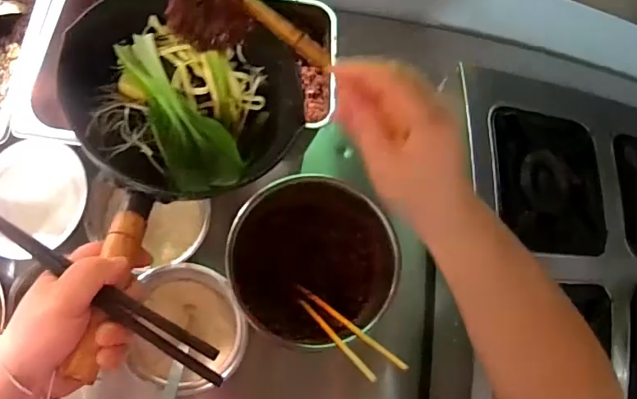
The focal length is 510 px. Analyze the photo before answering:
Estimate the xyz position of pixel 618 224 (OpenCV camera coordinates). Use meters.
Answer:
(0.433, 0.036, 0.629)

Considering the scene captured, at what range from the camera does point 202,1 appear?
35.1 centimetres

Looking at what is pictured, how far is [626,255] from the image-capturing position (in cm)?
61.3

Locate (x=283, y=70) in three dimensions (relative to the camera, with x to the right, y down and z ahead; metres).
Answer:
(-0.031, -0.122, 0.473)

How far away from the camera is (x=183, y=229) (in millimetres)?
571

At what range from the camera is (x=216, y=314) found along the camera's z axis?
560 millimetres

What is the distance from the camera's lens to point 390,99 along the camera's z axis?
11.56 inches

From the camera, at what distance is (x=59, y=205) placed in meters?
0.55

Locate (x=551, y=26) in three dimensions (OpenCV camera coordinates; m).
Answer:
(0.390, -0.269, 0.727)

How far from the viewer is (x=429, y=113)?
0.30m

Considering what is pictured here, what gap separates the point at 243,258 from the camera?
1.986 ft

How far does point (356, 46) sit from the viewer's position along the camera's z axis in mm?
771

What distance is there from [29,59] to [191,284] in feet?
1.06
